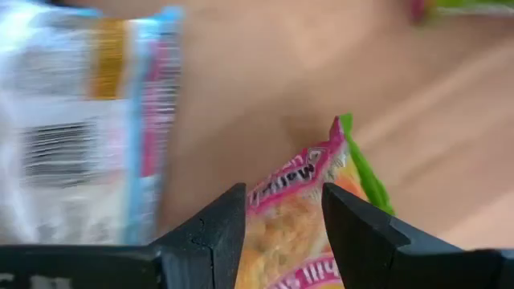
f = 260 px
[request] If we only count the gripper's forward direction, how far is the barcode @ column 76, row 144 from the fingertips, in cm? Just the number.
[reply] 3.0
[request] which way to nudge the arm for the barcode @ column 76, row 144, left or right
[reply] left
